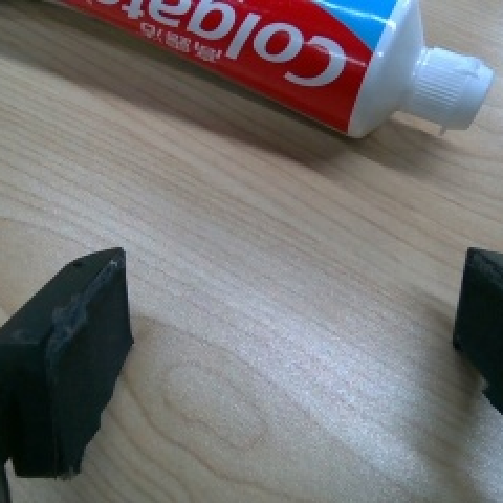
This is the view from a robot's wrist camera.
Question: From the camera's view, which of left or right makes the statement 'the white cap at column 451, row 78 lies to the ___ of the toothpaste tube' untrue?
Answer: left

Question: Spin the picture half a turn in its own plane. Which side of the toothpaste tube is the white cap at column 451, row 78 on then, left or right?
Answer: left

